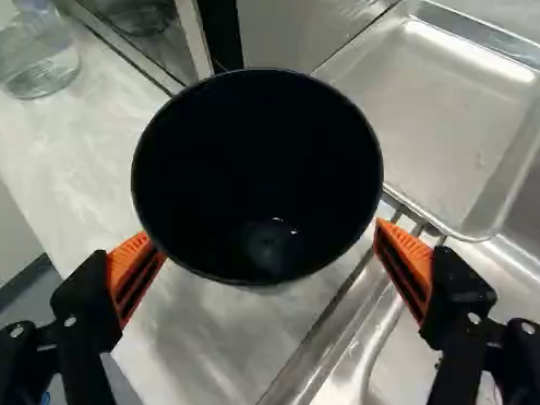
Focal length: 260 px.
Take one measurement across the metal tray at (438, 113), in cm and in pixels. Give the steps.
Real span ≈ 23.3 cm
Edge pixels: (328, 60), (532, 158)
Span in pixels = √((532 - 328)² + (158 - 60)²) = 226 px
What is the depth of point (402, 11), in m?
0.386
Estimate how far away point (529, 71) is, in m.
0.331
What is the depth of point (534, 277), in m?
0.388
